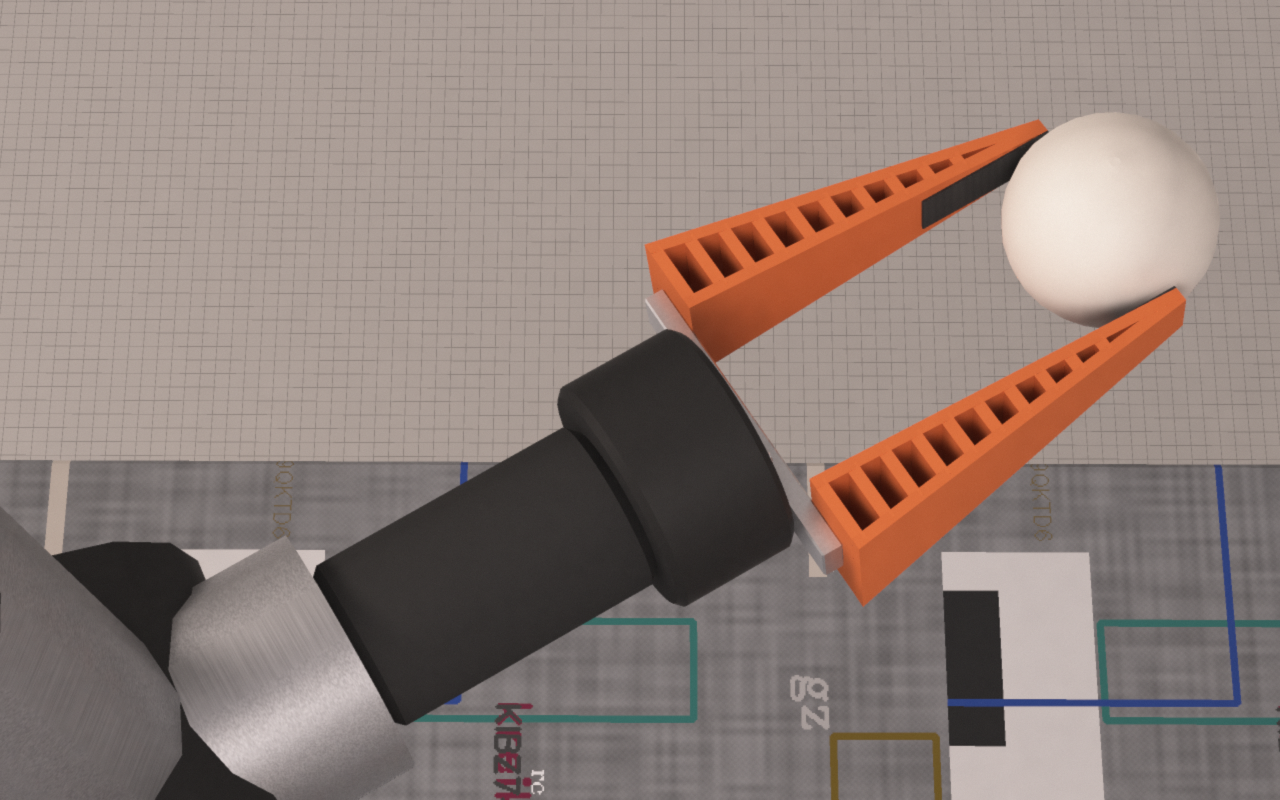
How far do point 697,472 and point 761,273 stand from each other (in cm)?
6.6

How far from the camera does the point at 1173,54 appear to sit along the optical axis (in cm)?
177.2

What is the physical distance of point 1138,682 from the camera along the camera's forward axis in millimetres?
971

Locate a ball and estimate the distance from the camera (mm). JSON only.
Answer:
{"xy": [1109, 217], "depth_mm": 714}

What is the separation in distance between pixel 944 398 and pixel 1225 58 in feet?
0.975

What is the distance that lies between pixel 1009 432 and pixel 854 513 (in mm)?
45

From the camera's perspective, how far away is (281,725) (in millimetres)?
669

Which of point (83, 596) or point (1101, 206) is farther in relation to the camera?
point (1101, 206)

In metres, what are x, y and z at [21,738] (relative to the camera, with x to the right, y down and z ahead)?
(-0.131, 0.072, 0.598)

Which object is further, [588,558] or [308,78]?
[308,78]

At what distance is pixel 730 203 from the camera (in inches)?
68.13

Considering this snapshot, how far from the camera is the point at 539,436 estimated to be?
1.671 meters

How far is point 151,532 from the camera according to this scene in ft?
3.250

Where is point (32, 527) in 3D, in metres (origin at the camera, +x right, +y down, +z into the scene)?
(-0.214, 0.045, 0.991)

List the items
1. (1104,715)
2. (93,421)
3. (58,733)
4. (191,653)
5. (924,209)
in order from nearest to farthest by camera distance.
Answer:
(58,733)
(191,653)
(924,209)
(1104,715)
(93,421)

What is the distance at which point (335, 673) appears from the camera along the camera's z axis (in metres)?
0.671

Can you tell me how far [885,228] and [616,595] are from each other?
0.408 ft

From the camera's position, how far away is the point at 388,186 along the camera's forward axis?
1.734 metres
